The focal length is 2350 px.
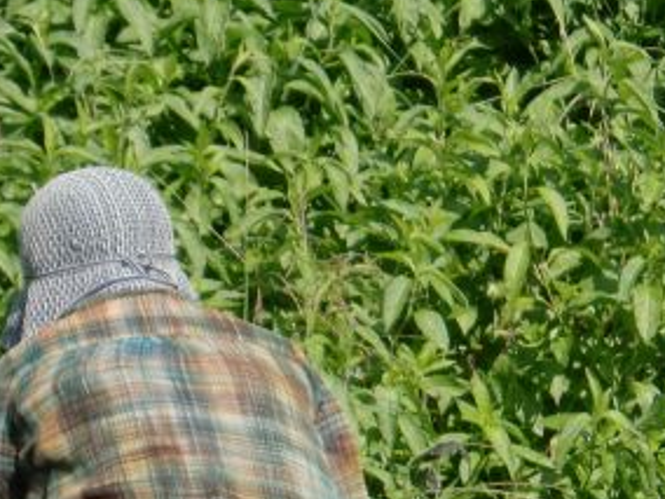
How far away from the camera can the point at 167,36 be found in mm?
5294

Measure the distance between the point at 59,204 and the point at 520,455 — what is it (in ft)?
4.41

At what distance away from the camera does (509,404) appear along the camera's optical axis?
186 inches

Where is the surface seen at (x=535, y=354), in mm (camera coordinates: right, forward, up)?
(416, 4819, -216)

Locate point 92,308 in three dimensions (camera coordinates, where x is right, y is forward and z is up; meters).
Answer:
(-0.35, 3.46, -0.09)

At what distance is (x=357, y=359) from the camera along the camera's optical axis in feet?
15.1

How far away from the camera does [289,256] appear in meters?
4.75

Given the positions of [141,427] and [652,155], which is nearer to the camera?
[141,427]

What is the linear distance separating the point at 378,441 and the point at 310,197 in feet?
2.34

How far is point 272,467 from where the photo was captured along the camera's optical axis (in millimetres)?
3384

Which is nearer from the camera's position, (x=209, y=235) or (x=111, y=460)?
(x=111, y=460)

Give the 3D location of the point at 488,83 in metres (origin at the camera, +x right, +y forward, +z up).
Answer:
(0.37, 5.67, 0.40)

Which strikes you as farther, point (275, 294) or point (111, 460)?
point (275, 294)

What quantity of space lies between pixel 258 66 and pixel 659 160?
35.5 inches

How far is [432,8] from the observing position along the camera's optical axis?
5.54 m

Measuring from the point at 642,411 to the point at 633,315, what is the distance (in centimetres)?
20

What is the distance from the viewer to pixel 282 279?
4.76 metres

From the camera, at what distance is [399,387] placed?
457 cm

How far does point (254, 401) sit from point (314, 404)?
187mm

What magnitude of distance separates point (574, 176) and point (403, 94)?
521 millimetres

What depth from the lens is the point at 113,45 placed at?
17.5 ft
